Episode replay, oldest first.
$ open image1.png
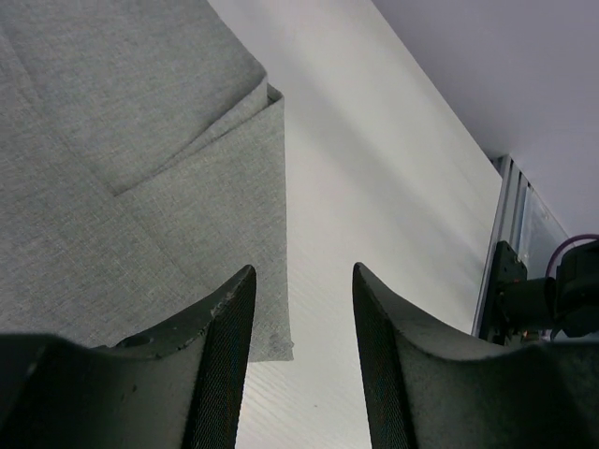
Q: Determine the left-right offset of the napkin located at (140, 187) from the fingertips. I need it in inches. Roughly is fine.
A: left 4 inches
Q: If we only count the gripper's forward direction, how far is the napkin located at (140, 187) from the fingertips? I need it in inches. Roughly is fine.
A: ~4 inches
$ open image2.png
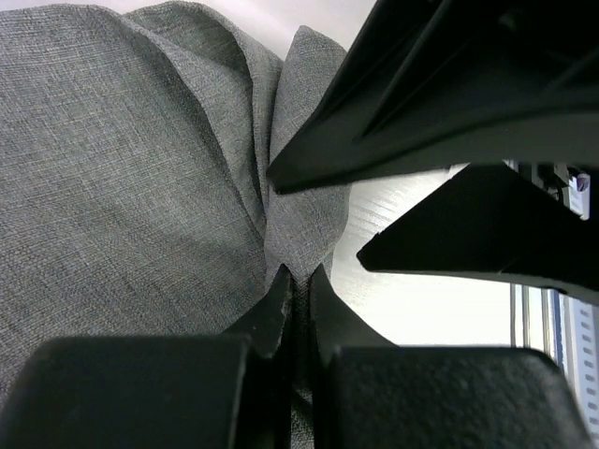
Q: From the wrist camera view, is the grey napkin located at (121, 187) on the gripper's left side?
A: yes
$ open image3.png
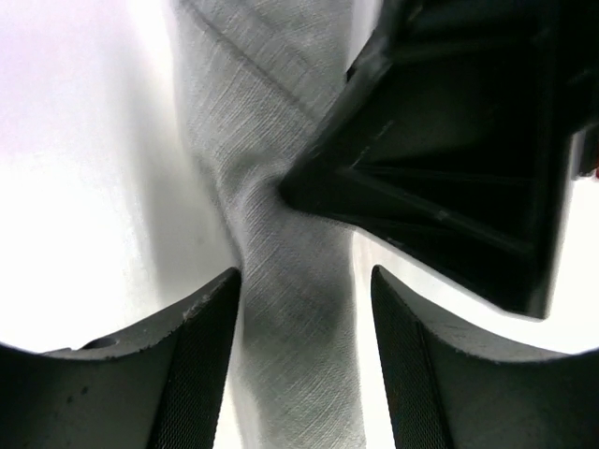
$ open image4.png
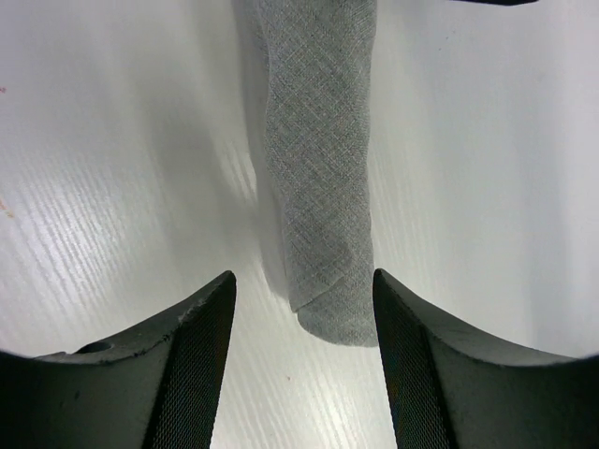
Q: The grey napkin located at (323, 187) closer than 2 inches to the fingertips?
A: yes
